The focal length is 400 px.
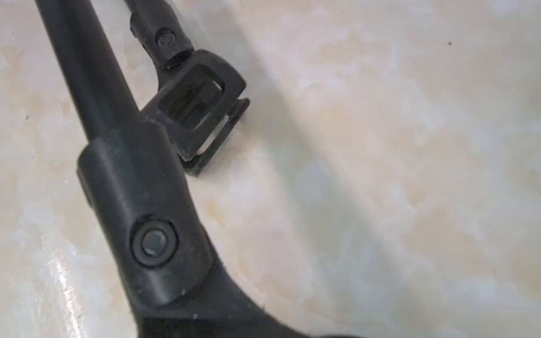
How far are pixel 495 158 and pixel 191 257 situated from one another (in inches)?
6.66

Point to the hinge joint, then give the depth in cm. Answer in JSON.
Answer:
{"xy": [154, 241], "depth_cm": 7.5}

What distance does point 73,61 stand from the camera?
0.288ft

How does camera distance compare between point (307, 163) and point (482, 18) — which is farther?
point (482, 18)

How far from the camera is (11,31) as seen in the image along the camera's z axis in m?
0.24

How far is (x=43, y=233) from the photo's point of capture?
19.2 centimetres

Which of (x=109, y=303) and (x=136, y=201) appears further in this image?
(x=109, y=303)

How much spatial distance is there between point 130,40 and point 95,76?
15.6cm

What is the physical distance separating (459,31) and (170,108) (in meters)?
0.15

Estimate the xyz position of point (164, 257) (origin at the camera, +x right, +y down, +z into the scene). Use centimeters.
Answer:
(-2.0, 1.6, 7.4)

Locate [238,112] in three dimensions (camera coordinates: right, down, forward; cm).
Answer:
(-1.7, -2.7, 20.2)

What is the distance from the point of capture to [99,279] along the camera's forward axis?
0.600 ft

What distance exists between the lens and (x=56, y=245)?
0.19 m

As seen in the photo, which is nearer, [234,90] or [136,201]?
[136,201]

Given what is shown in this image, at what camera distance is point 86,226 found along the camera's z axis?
192 millimetres

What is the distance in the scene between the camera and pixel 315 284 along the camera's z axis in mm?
179

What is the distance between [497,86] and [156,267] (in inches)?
7.67

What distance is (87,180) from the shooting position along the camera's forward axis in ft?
0.26
